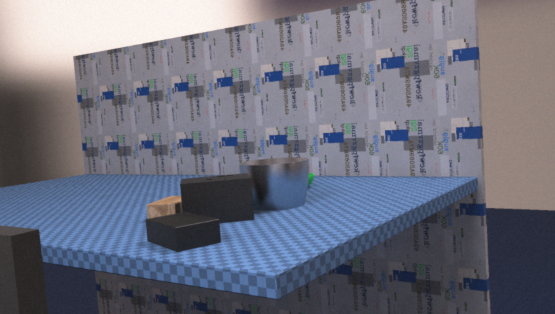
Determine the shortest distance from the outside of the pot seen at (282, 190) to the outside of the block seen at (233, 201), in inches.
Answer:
0.2
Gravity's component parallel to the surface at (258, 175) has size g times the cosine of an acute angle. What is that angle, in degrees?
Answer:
5
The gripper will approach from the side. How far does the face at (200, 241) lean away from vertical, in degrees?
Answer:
0
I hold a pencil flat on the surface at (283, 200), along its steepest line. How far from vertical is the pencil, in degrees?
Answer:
13
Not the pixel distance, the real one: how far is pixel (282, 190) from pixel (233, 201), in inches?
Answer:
4.3
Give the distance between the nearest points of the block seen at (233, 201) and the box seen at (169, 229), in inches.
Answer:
2.2
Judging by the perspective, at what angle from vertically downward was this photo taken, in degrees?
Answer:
85
